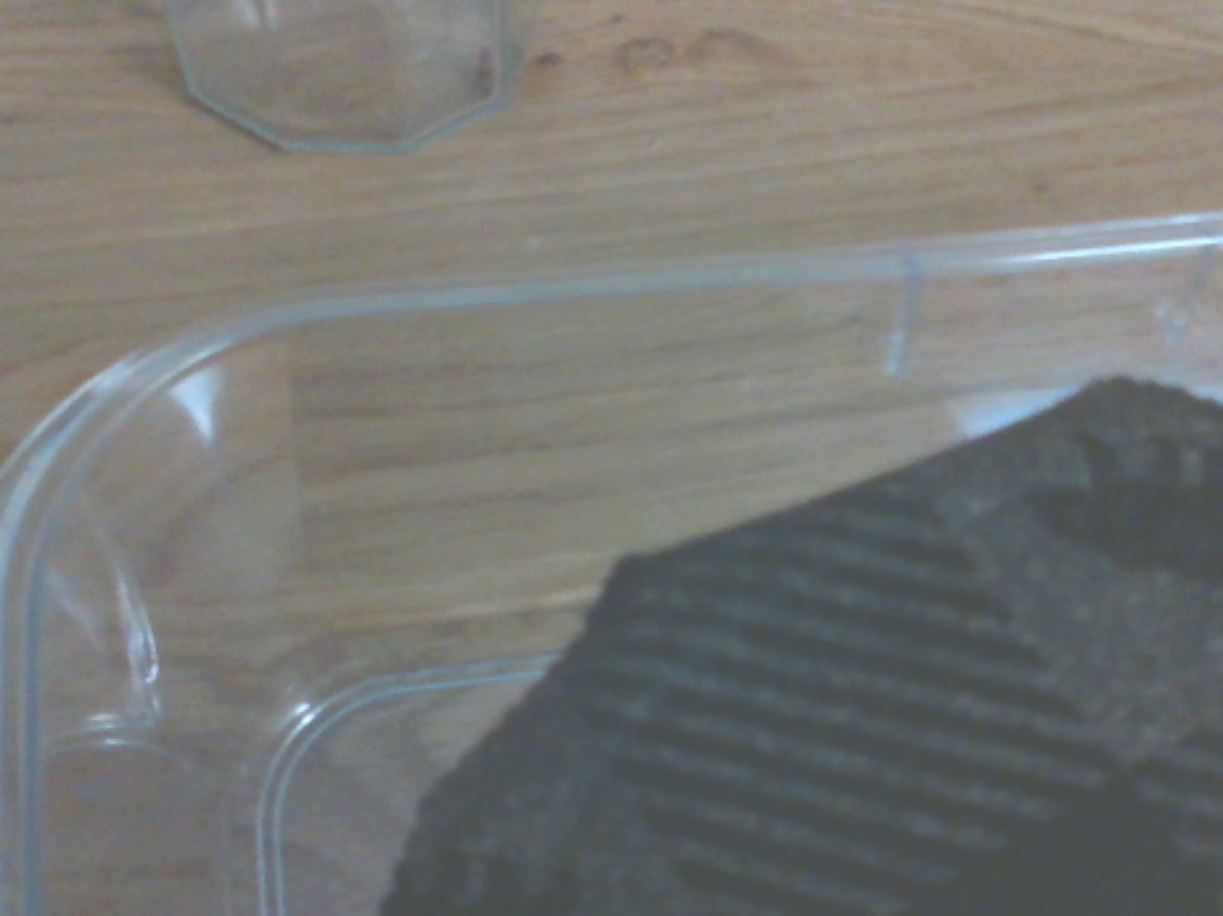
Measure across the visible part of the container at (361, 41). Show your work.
Physical size ≈ 6.3 cm
Edge pixels: (176, 39), (530, 39)
Size in the image = 530 − 176 = 354 px
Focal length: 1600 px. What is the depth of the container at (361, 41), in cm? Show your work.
Distance from the camera = focal length × physical size ÷ size in the image = 1600 × 6.3 ÷ 354 = 28.5 cm
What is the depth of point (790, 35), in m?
0.321
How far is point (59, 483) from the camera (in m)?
0.174
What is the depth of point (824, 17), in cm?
32.5
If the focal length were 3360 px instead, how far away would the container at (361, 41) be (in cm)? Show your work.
Distance from the camera = focal length × physical size ÷ size in the image = 3360 × 6.3 ÷ 354 = 59.8 cm
